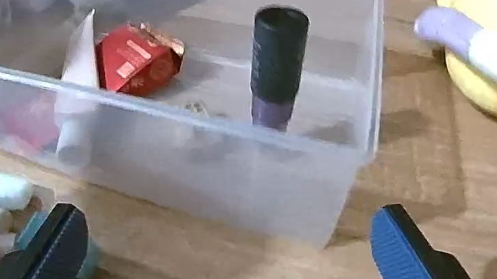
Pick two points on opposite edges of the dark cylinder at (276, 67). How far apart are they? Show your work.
Actual size ≈ 2.5 cm
Endpoints: (251, 64), (301, 71)
Size in the image = √((301 − 251)² + (71 − 64)²) = 50 px
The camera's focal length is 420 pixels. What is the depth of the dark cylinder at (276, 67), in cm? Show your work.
Depth = focal length × actual size / size in the image = 420 × 2.5 / 50 = 21.0 cm
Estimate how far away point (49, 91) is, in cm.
19.1
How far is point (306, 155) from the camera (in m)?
0.164
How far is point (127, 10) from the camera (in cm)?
34.1
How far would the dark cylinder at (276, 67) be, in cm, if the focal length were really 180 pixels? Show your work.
Depth = focal length × actual size / size in the image = 180 × 2.5 / 50 = 9.0 cm
